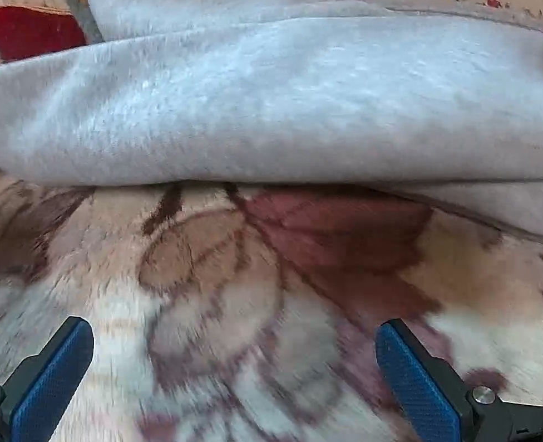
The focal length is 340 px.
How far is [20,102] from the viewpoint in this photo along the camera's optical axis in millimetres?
136

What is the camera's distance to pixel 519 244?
0.145 meters

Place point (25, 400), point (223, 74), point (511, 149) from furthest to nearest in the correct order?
1. point (223, 74)
2. point (511, 149)
3. point (25, 400)

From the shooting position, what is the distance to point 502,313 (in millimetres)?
125

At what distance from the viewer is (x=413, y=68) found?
12.2 cm

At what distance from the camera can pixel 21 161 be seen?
0.155m

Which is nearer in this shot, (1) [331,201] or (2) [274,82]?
(2) [274,82]

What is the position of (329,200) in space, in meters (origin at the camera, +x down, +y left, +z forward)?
(-0.010, -0.030, 0.172)

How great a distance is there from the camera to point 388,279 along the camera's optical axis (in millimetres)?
143

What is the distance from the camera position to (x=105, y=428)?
10.8cm

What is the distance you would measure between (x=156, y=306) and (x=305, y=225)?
79 millimetres

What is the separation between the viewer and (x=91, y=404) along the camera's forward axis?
0.114 meters

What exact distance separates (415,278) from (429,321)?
0.021 m

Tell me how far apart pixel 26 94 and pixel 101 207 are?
0.262 ft

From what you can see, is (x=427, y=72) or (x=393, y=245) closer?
(x=427, y=72)

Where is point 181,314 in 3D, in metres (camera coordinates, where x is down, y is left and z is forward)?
(0.040, 0.038, 0.140)

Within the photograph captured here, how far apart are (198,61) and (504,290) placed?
18.1 cm

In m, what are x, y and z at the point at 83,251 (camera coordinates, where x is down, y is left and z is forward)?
(0.017, 0.099, 0.162)

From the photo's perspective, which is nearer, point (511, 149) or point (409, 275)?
point (511, 149)

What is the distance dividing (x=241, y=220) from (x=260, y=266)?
29 millimetres

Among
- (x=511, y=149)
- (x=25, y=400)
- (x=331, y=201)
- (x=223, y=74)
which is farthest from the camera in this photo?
(x=331, y=201)

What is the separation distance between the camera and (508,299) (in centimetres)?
12.8
